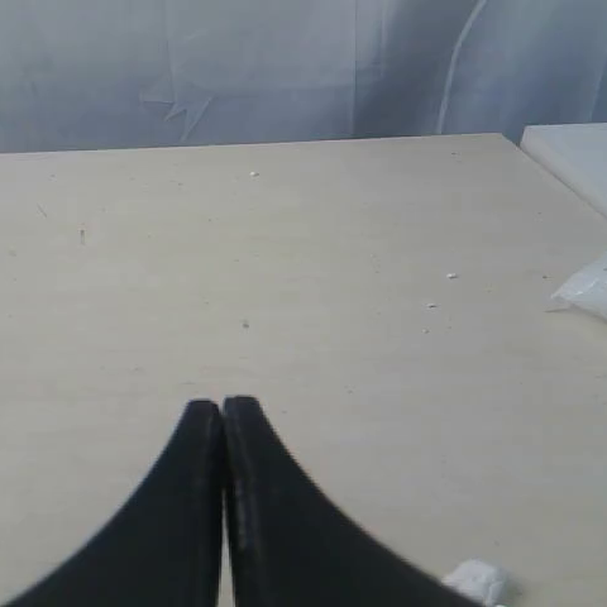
To touch the small white scrap near [478, 583], the robot must shift its gripper 10.9cm right, 13.9cm down and 10.0cm forward.
